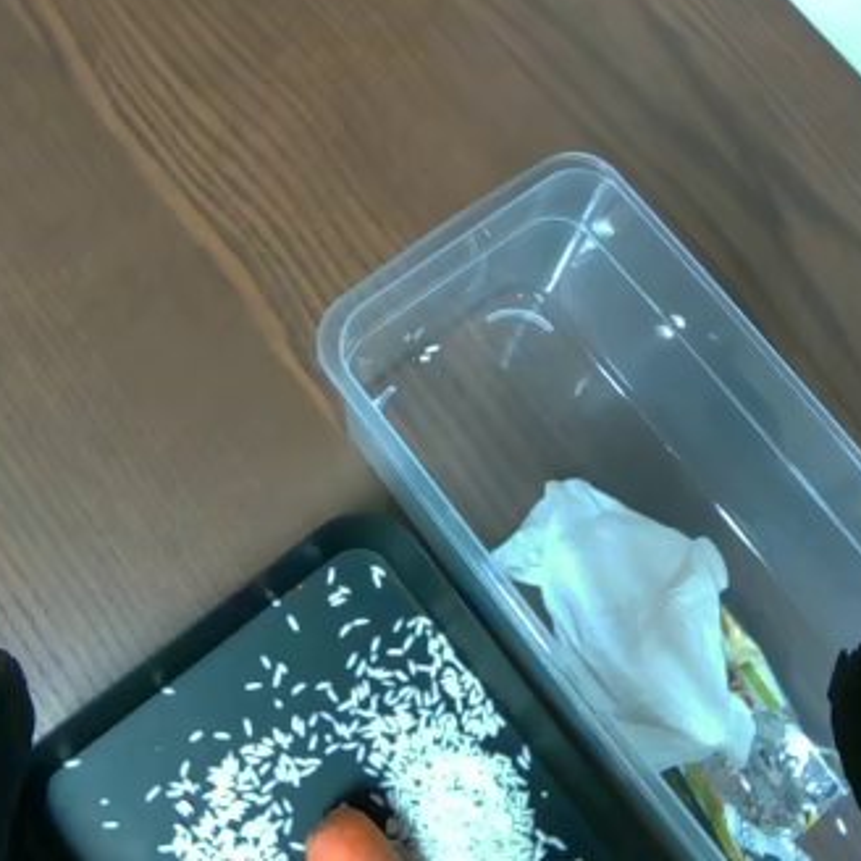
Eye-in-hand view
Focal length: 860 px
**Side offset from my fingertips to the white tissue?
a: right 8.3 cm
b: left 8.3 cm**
a

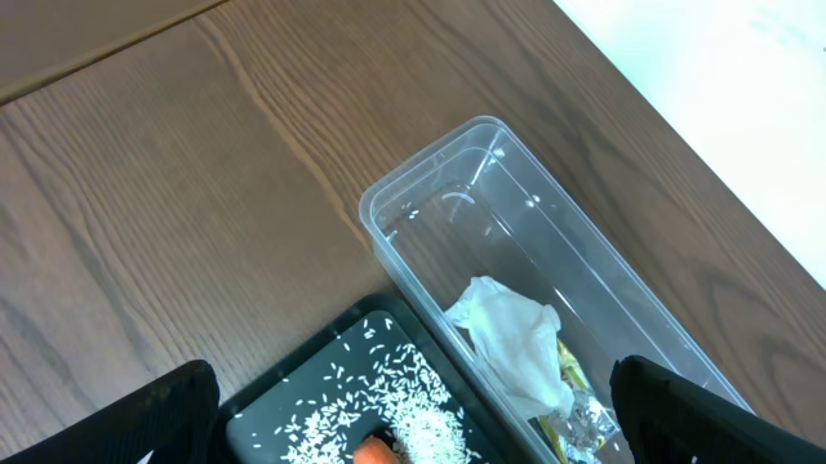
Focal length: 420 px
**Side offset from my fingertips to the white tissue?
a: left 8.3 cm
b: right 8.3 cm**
b

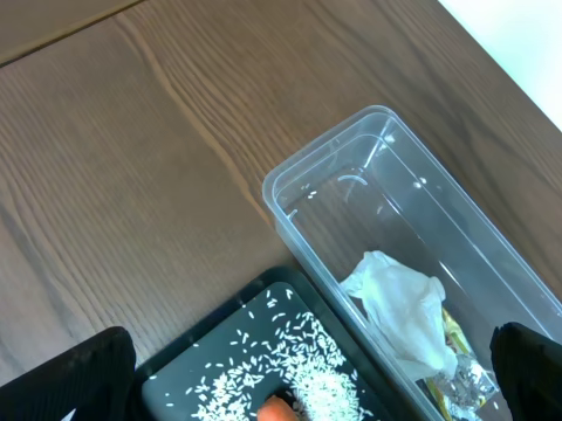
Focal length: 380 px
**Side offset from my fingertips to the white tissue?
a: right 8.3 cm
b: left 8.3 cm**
a

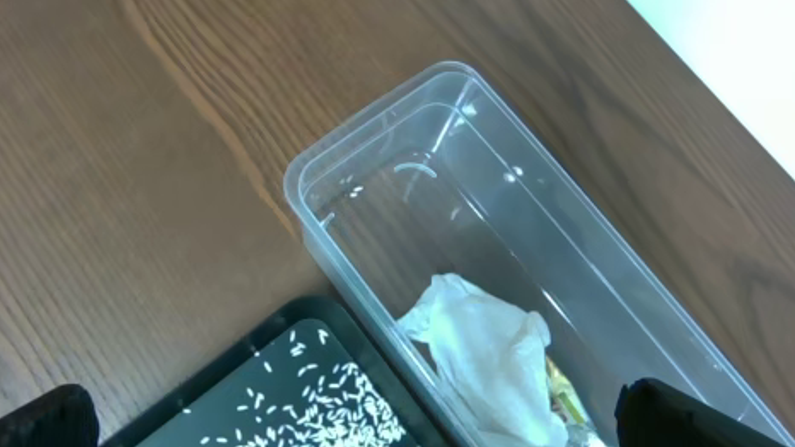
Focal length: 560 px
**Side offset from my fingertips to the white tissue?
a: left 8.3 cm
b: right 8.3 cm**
b

